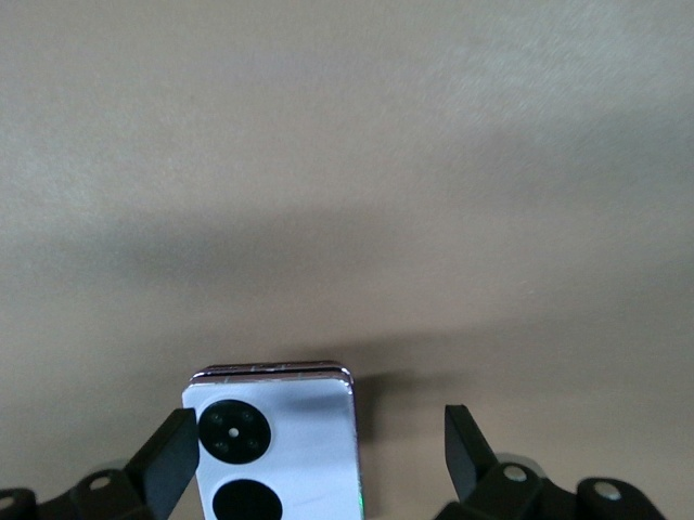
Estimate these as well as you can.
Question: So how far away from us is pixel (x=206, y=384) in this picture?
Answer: About 173 mm.

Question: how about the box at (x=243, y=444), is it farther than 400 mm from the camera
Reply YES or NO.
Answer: Not in frame.

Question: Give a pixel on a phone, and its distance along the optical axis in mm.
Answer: (x=277, y=444), 176 mm

